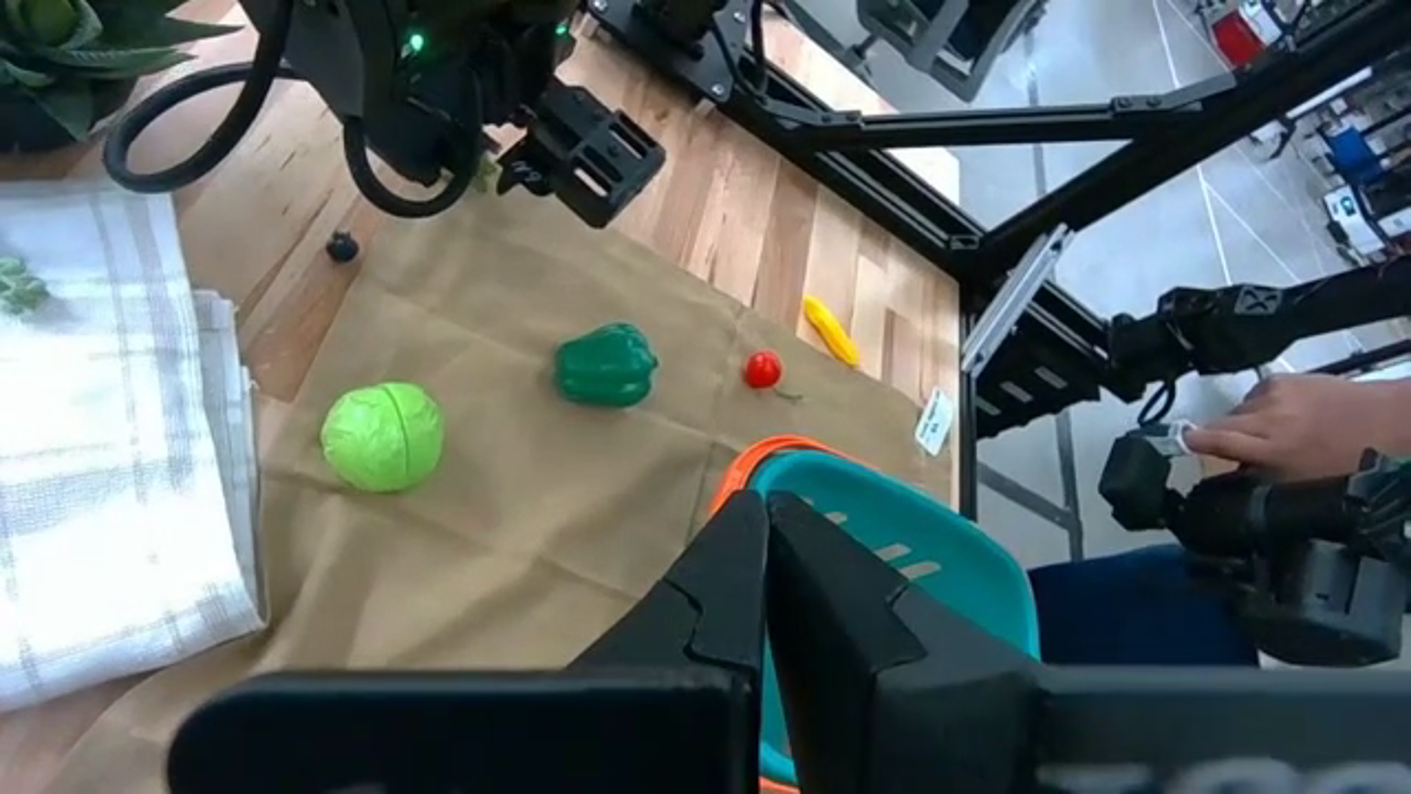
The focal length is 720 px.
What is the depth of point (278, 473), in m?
0.313
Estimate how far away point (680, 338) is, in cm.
47.8
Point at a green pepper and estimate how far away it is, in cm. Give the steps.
Position in the image: (605, 362)
Edge pixels: (560, 390), (652, 351)
Size in pixels = √((652 - 560)² + (390 - 351)²) = 100 px
True size ≈ 5.5 cm
Depth = focal length × true size / size in pixels = 720 × 5.5 / 100 = 39.6 cm
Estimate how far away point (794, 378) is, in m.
0.523
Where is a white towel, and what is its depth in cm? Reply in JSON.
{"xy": [124, 594], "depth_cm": 25.4}
